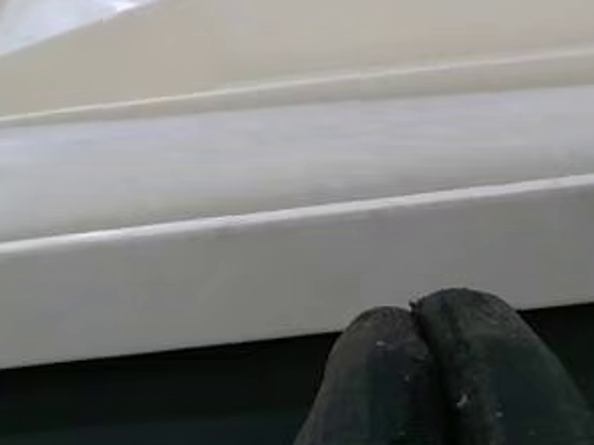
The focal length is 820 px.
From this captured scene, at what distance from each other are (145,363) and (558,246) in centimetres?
9.0

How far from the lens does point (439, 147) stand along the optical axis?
0.553ft

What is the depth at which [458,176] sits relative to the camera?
0.539ft

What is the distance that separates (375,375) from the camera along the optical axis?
0.07 meters

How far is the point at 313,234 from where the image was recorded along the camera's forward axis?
160 mm

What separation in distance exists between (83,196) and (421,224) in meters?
0.07

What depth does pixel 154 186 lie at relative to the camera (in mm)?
171

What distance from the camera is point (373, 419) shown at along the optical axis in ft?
0.22

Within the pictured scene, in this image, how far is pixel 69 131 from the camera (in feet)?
0.58

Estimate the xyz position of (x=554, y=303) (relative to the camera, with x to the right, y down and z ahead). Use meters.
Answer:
(0.053, 0.017, 0.167)

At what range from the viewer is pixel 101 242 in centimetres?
16.5

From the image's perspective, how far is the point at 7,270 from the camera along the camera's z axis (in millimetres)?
170

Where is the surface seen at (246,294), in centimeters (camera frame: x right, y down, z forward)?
(-1.0, 1.5, 16.8)

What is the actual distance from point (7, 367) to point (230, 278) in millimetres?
57

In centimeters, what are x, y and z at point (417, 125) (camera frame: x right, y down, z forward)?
(2.5, -2.0, 17.2)
